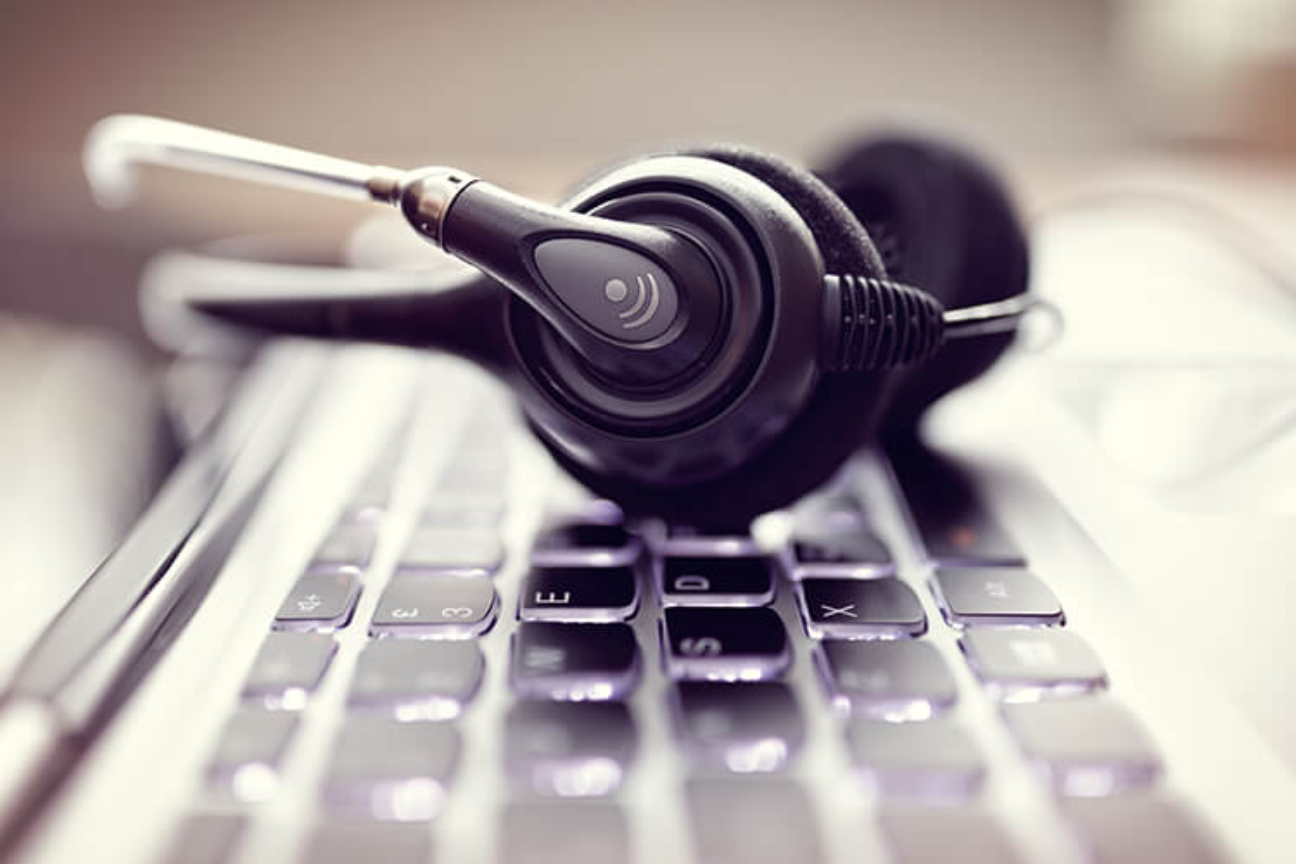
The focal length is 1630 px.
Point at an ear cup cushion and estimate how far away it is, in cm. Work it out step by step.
Position in the image: (825, 408)
Edges: (735, 529), (832, 190)
Span in the image = √((832 - 735)² + (529 - 190)²) = 353 px
Real span ≈ 5.4 cm
Depth = focal length × real span / span in the image = 1630 × 5.4 / 353 = 24.9 cm
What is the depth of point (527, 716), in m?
0.217
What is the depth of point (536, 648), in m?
0.228
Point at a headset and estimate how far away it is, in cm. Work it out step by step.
Position in the image: (652, 301)
Edges: (99, 197), (1011, 336)
Span in the image = √((1011 - 99)² + (336 - 197)²) = 923 px
Real span ≈ 13.8 cm
Depth = focal length × real span / span in the image = 1630 × 13.8 / 923 = 24.4 cm
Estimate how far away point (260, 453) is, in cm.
28.9
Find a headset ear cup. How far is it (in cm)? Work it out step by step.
Position in the image: (935, 247)
Edges: (908, 137), (963, 382)
Span in the image = √((963 - 908)² + (382 - 137)²) = 251 px
Real span ≈ 4.4 cm
Depth = focal length × real span / span in the image = 1630 × 4.4 / 251 = 28.6 cm
